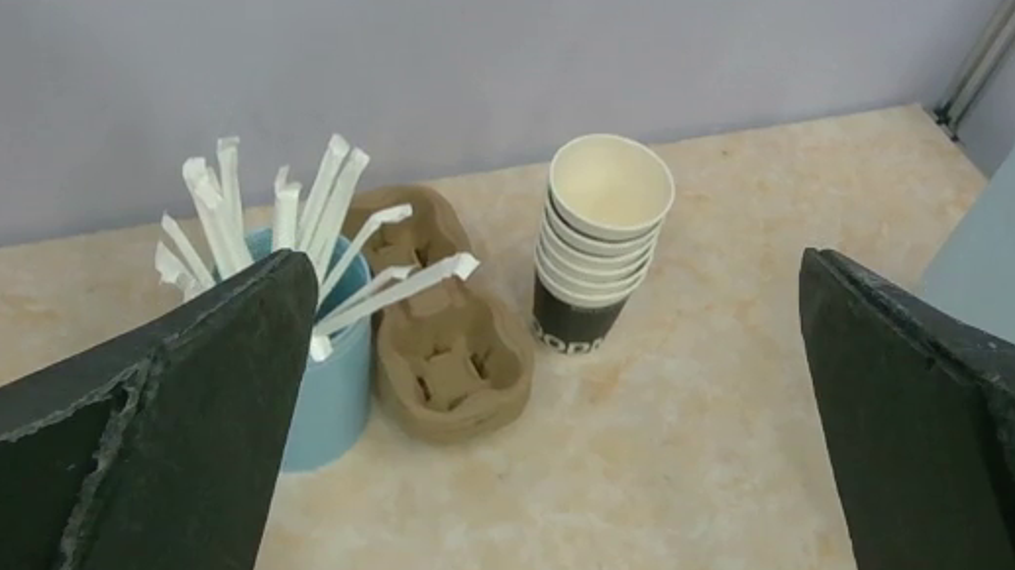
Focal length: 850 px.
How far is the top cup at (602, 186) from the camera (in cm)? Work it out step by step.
Actual size ≈ 8.8 cm
Opposite edges: (550, 173), (670, 203)
Size in the image = √((670 - 550)² + (203 - 173)²) = 124 px
Depth = focal length × actual size / size in the image = 850 × 8.8 / 124 = 60.3 cm
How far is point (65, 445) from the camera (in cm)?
7.5
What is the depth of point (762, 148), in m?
0.94
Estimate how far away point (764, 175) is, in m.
0.91
